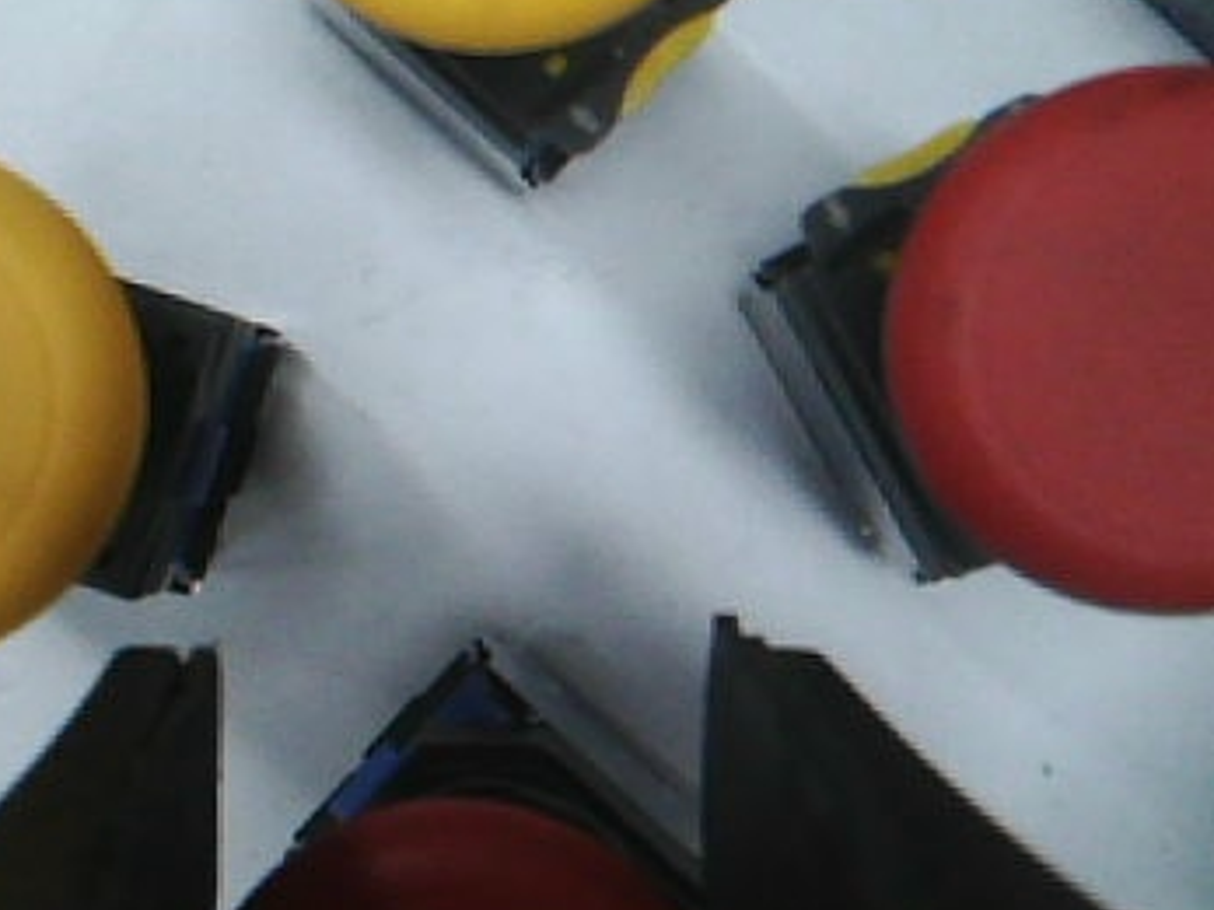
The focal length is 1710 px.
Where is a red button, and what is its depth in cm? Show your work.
Location: (1173, 337)
Opposite edges: (1173, 68), (1173, 607)
Size in pixels = 607 - 68 = 539 px
Actual size ≈ 3.7 cm
Distance = focal length · actual size / size in pixels = 1710 · 3.7 / 539 = 11.7 cm
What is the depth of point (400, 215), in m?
0.193
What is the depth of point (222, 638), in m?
0.191
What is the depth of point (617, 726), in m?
0.190
